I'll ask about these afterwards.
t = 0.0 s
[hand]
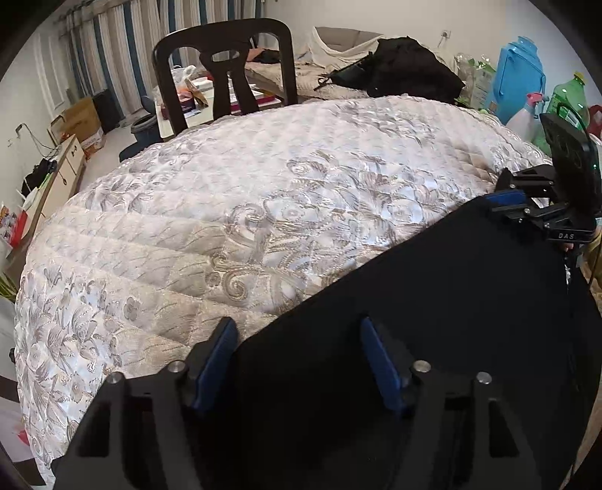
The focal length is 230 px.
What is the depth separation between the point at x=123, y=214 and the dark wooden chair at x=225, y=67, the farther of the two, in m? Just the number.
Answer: 0.274
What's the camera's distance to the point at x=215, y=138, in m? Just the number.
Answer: 0.228
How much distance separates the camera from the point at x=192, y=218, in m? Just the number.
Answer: 0.160
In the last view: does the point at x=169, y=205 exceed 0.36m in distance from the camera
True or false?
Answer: false
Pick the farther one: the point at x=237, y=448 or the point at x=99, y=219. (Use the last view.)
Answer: point at x=99, y=219
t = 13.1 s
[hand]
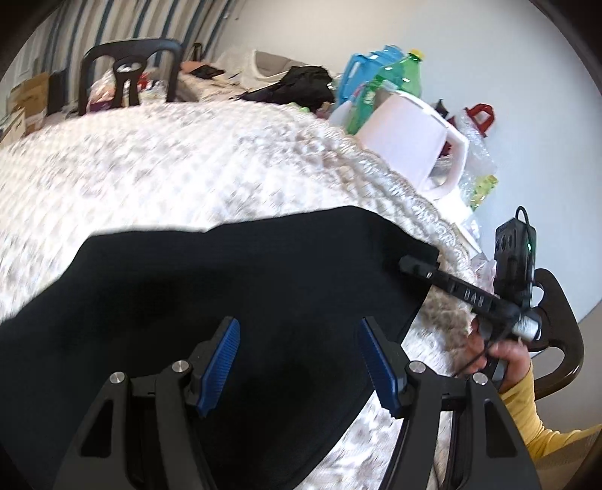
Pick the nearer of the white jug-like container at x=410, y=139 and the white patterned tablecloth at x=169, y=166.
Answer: white patterned tablecloth
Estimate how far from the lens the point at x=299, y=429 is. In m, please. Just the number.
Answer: 0.118
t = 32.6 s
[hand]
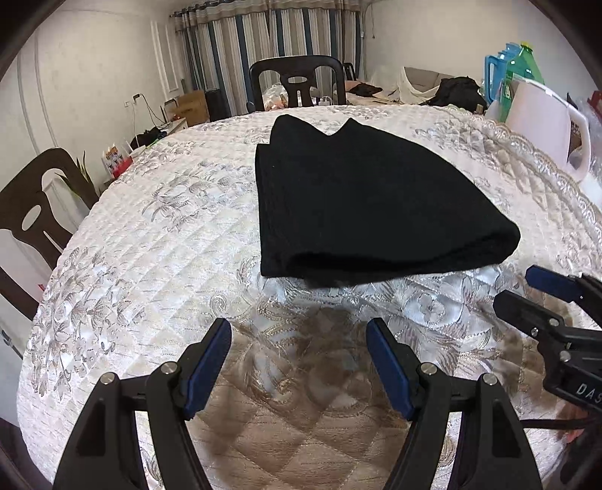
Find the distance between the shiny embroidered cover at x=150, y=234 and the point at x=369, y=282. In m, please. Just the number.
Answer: 0.213
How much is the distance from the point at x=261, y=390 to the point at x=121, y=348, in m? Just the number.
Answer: 0.111
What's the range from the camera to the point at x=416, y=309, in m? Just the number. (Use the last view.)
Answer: 0.132
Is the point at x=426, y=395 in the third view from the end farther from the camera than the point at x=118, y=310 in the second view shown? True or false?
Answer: false
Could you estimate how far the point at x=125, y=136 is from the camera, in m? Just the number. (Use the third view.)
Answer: 1.469
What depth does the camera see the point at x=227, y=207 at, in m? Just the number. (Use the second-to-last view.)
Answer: 0.235
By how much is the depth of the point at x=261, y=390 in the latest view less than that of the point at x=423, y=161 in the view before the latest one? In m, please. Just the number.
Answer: 0.194
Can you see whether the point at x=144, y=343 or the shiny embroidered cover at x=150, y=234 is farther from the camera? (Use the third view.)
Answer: shiny embroidered cover at x=150, y=234
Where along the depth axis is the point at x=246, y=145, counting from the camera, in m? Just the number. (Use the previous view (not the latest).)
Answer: 0.342
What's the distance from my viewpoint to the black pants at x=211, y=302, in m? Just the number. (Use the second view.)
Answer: 0.149
